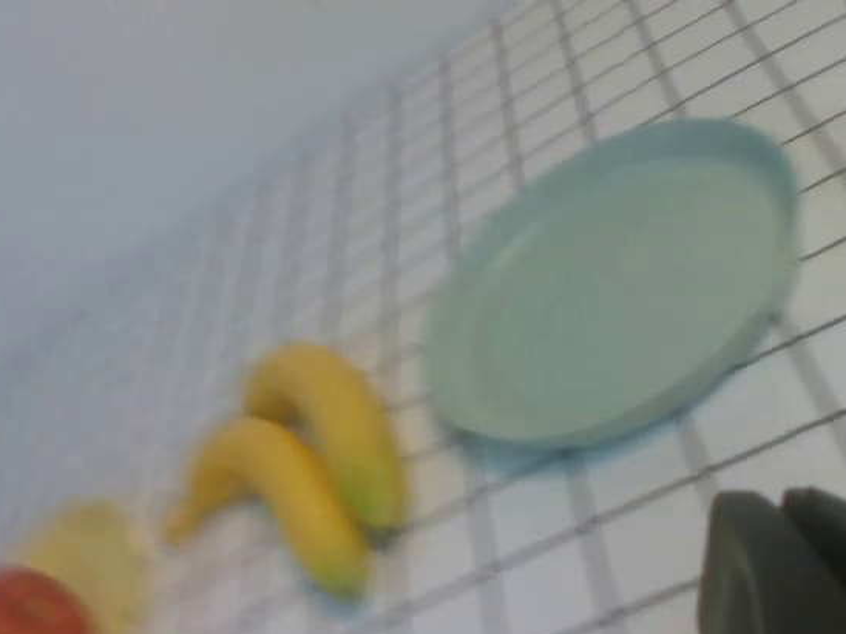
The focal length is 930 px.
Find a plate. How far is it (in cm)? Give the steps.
Location: (602, 300)
Endpoints: (430, 392), (797, 188)
Apparent size = √((797 − 430)² + (392 − 188)²) = 420 px
Actual size ≈ 17.9 cm
Distance from the camera = focal length × actual size / apparent size = 930 × 17.9 / 420 = 39.6 cm
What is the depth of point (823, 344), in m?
0.337
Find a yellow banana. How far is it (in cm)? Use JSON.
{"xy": [307, 384], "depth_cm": 45.5}
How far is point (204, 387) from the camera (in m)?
0.652
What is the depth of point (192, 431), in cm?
62.0
